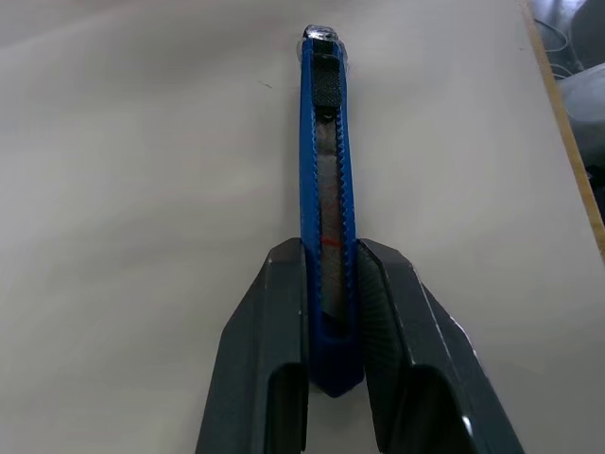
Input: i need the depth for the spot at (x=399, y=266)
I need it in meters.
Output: From the viewpoint of this photo, the spot at (x=399, y=266) is 0.077 m away.
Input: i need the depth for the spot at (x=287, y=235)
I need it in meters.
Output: From the viewpoint of this photo, the spot at (x=287, y=235) is 0.108 m away.
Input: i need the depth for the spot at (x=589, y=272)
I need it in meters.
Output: From the viewpoint of this photo, the spot at (x=589, y=272) is 0.104 m away.
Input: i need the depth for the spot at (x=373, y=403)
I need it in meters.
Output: From the viewpoint of this photo, the spot at (x=373, y=403) is 0.072 m away.
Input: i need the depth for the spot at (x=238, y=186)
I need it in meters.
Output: From the viewpoint of this photo, the spot at (x=238, y=186) is 0.113 m away.
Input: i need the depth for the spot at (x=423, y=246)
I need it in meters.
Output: From the viewpoint of this photo, the spot at (x=423, y=246) is 0.107 m away.
